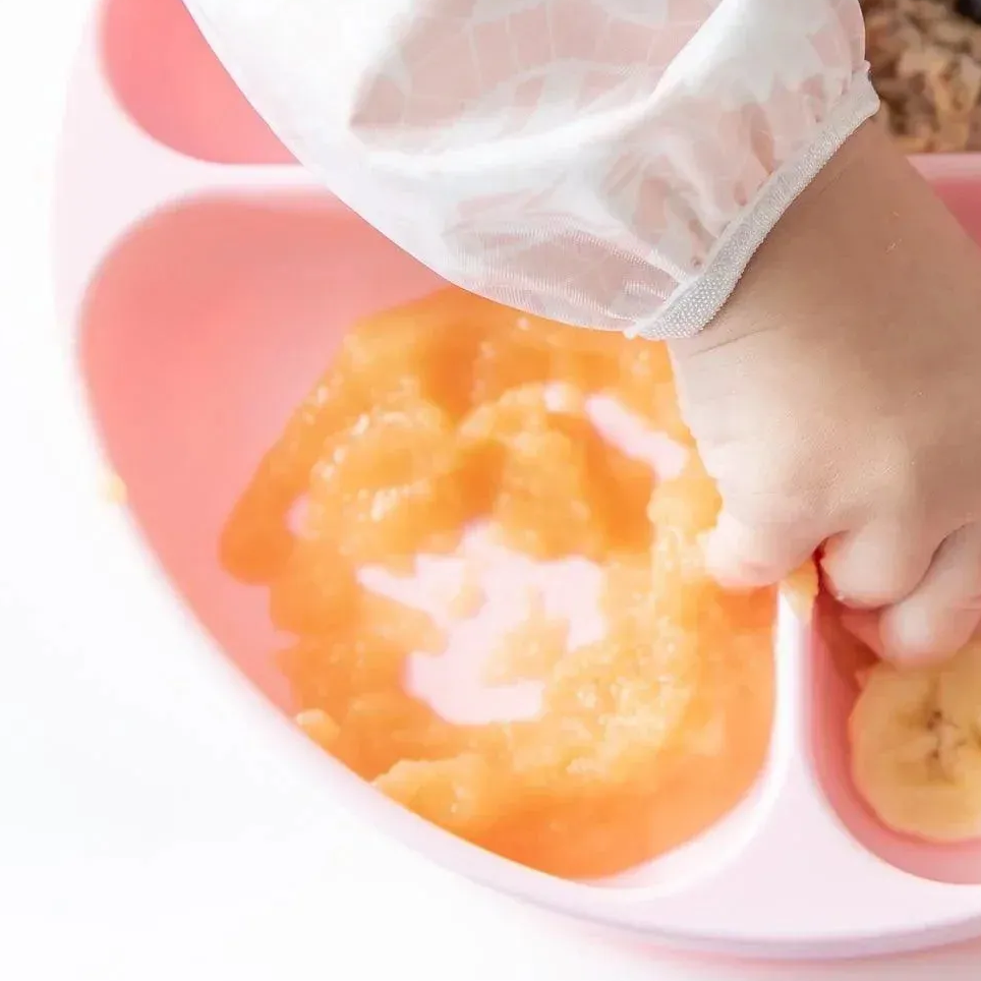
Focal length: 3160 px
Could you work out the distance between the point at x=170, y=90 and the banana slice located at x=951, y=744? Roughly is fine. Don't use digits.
Six inches.
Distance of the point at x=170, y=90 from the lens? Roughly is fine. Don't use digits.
Eighteen inches.
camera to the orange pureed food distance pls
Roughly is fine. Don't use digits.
Seventeen inches.
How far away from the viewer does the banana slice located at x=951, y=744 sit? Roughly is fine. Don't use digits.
Seventeen inches.
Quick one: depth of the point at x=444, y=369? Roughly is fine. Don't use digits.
Seventeen inches.
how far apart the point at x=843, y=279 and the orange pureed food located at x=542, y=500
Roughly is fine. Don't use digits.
Three inches.
